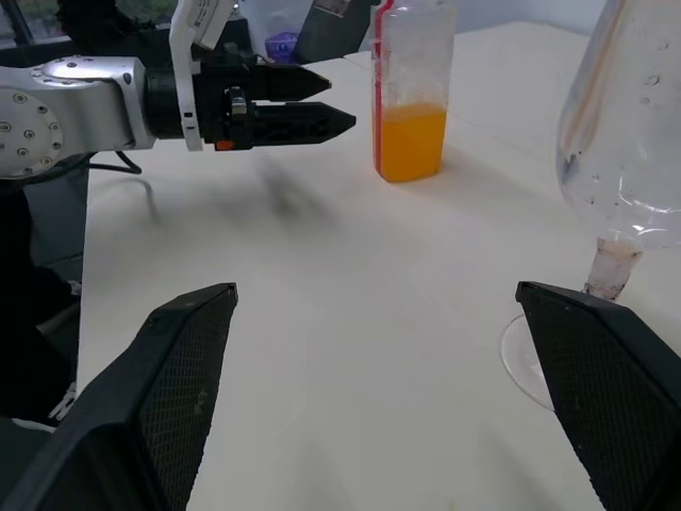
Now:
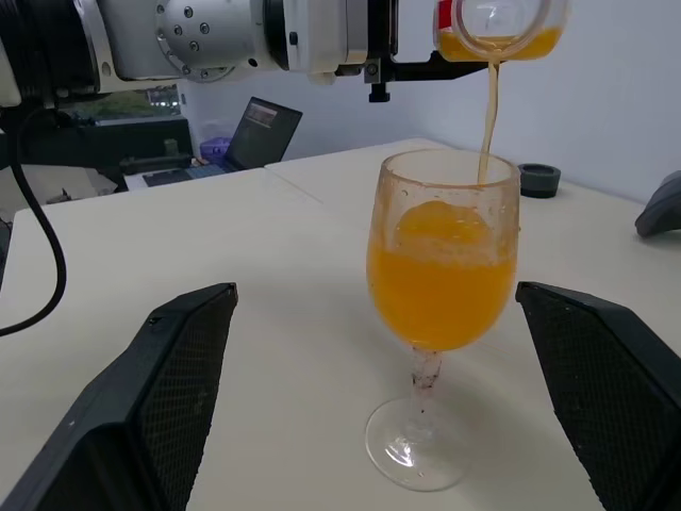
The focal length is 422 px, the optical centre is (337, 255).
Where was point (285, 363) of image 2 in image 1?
[395, 267]
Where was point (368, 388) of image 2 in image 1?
[499, 297]
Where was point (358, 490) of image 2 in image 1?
[501, 413]
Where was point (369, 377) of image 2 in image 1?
[498, 285]
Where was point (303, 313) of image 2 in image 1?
[409, 212]
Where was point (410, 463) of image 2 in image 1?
hidden
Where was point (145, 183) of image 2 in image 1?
hidden
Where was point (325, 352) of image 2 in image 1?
[440, 256]
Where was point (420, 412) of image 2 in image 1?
hidden
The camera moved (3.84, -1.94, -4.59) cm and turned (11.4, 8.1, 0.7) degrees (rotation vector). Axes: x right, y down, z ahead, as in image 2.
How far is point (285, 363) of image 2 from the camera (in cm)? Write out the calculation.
Match in image 1: (395, 267)
Lens distortion: small
With the camera's turn undone = (395, 267) rotated by (-11.4, -8.1, -0.7) degrees = (336, 352)
Parallax in x = 336 - 285 = 51 px
Pixels from centre = 336 - 337 = -1 px
Depth = (focal length * move right - pixels from centre * move ahead) / parallax = (422 * 3.84 - (-1) * (-4.59)) / 51 = (1620.48 - 4.59) / 51 = 1615.89 / 51 = 31.7 cm
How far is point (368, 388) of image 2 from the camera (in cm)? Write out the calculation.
Match in image 1: (499, 297)
Lens distortion: small
With the camera's turn undone = (499, 297) rotated by (-11.4, -8.1, -0.7) degrees = (439, 379)
Parallax in x = 439 - 368 = 71 px
Pixels from centre = 439 - 337 = 102 px
Depth = (focal length * move right - pixels from centre * move ahead) / parallax = (422 * 3.84 - 102 * (-4.59)) / 71 = (1620.48 - (-468.18)) / 71 = 2088.66 / 71 = 29.4 cm
